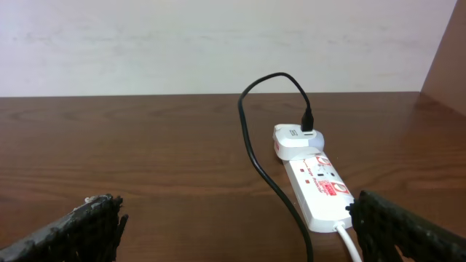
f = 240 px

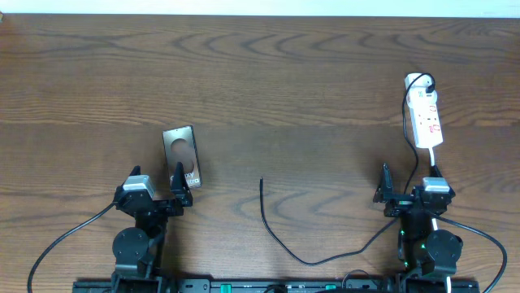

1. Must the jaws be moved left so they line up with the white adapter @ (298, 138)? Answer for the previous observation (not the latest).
no
